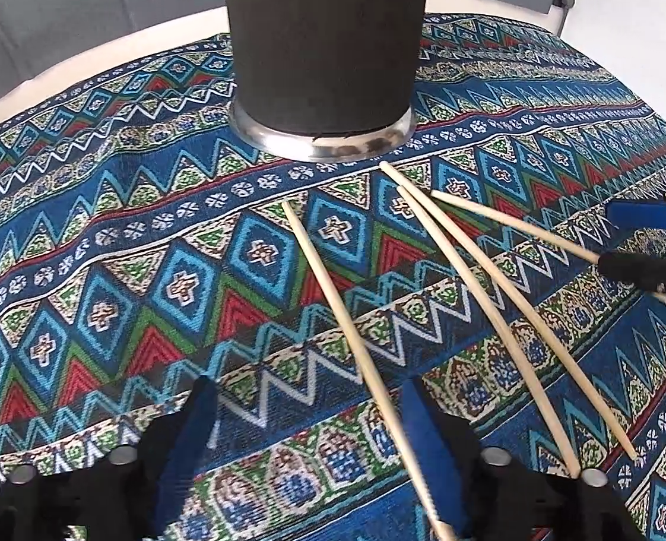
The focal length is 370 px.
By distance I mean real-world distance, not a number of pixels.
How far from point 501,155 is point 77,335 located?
253mm

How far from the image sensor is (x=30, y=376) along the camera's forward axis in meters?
0.11

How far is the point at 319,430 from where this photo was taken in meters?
0.12

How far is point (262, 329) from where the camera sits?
0.14 m

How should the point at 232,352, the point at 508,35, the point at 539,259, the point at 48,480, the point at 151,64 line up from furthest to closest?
the point at 508,35 → the point at 151,64 → the point at 539,259 → the point at 232,352 → the point at 48,480

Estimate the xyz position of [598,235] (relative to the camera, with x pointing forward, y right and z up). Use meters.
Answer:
(0.179, 0.162, 0.024)

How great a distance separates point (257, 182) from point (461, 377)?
132 millimetres

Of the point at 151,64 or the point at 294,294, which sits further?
the point at 151,64

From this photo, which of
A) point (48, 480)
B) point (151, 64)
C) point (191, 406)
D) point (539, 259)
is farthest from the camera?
point (151, 64)

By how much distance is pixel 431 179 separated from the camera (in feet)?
0.62

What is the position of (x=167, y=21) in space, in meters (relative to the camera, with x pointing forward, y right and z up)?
(0.338, -0.193, 0.310)

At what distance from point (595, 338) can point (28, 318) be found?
272 millimetres

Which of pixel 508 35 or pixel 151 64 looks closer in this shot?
pixel 151 64

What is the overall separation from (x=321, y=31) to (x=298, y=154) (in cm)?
7.0

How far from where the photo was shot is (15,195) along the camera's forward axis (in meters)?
0.18

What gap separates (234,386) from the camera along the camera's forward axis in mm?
123

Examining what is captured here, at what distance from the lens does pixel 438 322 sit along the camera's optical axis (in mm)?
141

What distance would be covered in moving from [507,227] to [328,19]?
0.13 meters

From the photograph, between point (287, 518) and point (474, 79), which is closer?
point (287, 518)

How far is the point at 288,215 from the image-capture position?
166mm

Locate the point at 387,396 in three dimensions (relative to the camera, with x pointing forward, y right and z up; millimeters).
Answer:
(124, 20, -44)

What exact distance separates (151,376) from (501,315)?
14.5 centimetres

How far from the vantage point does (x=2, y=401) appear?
104mm
